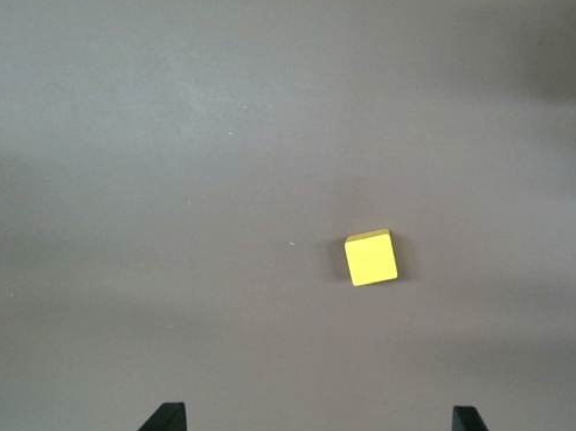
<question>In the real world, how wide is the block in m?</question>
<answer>About 0.053 meters</answer>
